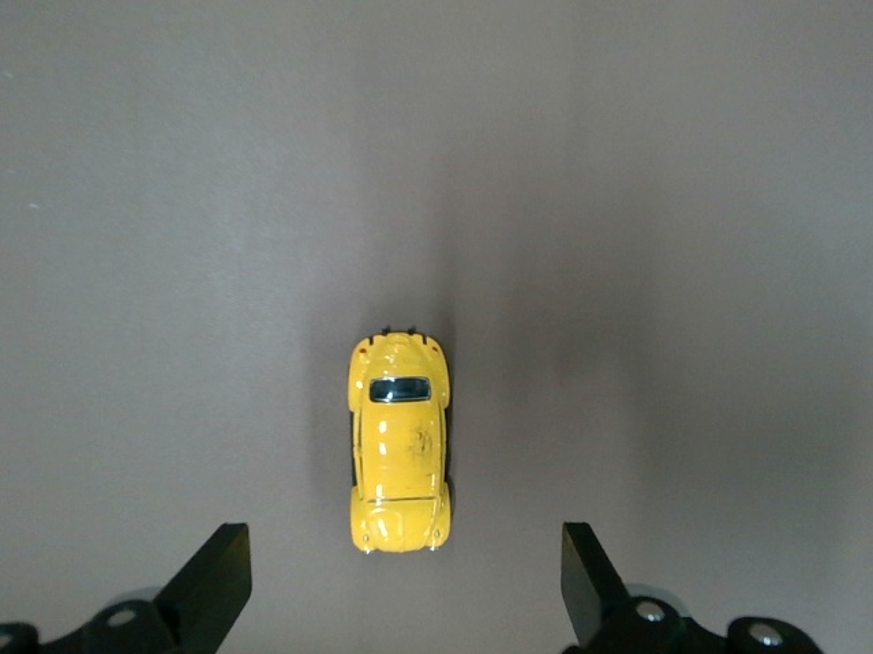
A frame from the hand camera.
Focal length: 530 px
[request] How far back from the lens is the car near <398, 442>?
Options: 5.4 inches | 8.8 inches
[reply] 8.8 inches
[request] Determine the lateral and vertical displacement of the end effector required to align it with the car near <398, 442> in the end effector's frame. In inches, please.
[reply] left: 0.3 inches, up: 0.4 inches
